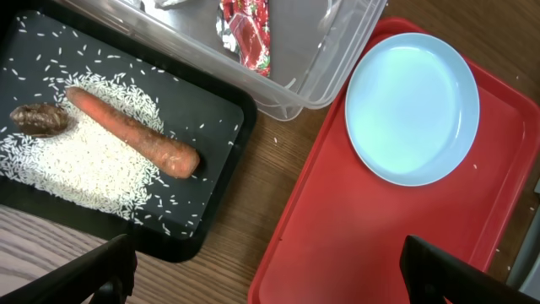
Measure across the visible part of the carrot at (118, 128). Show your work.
True size ≈ 13.4 cm
Opposite edges: (74, 105), (195, 168)
Apparent size = √((195 − 74)² + (168 − 105)²) = 136 px
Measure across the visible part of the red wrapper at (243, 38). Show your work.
True size ≈ 5.1 cm
Opposite edges: (222, 38), (269, 38)
Apparent size = 269 − 222 = 47 px
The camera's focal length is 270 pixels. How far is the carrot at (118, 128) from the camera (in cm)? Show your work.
Distance = focal length × true size / apparent size = 270 × 13.4 / 136 = 26.6 cm
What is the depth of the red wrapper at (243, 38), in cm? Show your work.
Distance = focal length × true size / apparent size = 270 × 5.1 / 47 = 29.3 cm
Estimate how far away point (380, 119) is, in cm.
34.0
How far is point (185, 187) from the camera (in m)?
0.304
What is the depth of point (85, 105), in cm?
26.4
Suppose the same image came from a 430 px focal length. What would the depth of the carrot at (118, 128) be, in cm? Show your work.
Distance = focal length × true size / apparent size = 430 × 13.4 / 136 = 42.4 cm
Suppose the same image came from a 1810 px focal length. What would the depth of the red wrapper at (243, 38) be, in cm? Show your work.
Distance = focal length × true size / apparent size = 1810 × 5.1 / 47 = 196.4 cm
